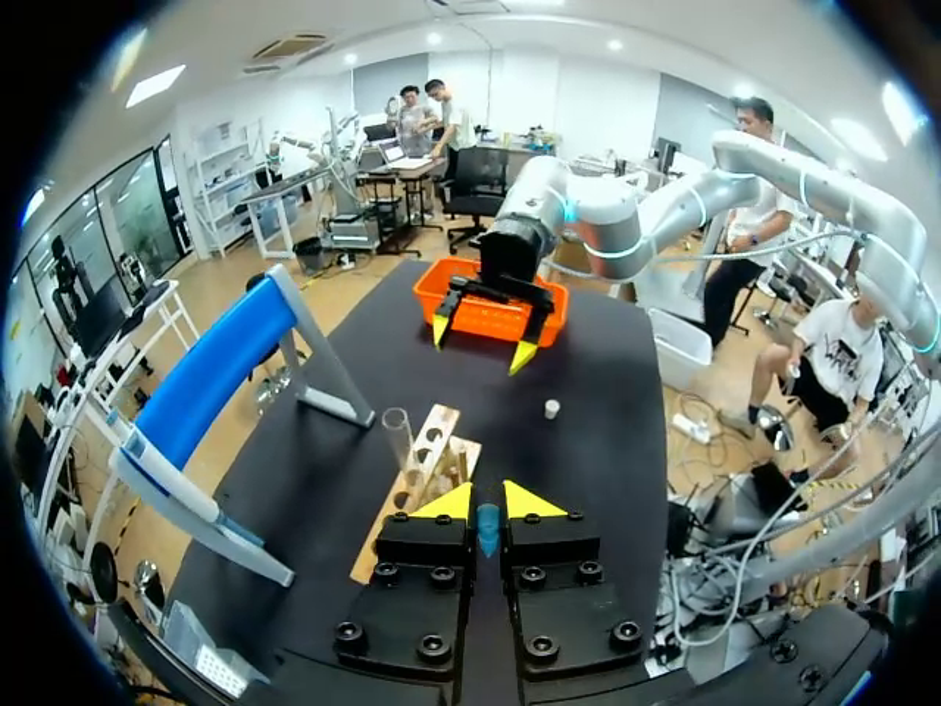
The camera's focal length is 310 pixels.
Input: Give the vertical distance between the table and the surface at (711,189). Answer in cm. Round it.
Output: 37 cm
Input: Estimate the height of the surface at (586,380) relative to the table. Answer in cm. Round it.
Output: 0 cm
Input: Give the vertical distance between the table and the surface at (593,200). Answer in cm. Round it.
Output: 31 cm
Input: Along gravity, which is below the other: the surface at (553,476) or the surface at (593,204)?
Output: the surface at (553,476)
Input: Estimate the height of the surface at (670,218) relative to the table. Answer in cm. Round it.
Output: 29 cm
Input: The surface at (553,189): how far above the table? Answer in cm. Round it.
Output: 31 cm
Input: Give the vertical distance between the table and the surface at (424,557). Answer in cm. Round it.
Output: 33 cm
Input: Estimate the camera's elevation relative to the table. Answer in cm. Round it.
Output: 41 cm
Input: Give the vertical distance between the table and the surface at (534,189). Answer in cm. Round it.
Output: 30 cm
